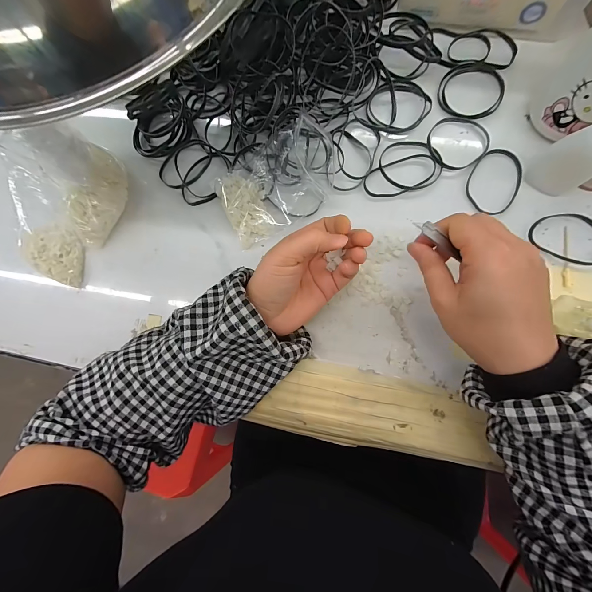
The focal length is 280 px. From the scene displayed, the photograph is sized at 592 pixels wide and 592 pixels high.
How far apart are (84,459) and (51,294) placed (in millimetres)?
211

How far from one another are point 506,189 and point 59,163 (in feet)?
1.426

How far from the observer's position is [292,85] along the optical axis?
29.3cm

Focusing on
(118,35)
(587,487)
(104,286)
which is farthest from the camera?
(104,286)

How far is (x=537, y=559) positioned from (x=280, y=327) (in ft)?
0.917

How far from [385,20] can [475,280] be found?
31.3 centimetres

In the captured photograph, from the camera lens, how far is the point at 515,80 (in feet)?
0.953

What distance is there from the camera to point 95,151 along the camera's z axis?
0.929 ft

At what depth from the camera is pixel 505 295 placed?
0.175 m

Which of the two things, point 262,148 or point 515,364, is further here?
point 262,148

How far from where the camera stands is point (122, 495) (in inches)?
9.48

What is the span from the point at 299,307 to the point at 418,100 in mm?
264

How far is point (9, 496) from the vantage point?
17.6 cm

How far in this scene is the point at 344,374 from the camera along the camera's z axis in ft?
0.889

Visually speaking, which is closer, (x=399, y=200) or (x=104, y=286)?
(x=399, y=200)

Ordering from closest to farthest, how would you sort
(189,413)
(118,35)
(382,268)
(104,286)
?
(118,35) → (189,413) → (382,268) → (104,286)

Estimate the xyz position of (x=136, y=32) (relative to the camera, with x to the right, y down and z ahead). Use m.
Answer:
(-0.093, -0.153, 0.160)

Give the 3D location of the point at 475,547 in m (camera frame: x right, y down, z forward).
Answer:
(0.276, 0.388, 0.425)

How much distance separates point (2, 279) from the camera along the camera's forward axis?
1.134 ft

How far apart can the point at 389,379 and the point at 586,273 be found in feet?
0.684

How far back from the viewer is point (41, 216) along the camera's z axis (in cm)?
30.3

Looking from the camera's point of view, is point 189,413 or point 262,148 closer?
point 189,413

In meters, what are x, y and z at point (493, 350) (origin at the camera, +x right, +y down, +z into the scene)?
(0.131, 0.036, 0.182)
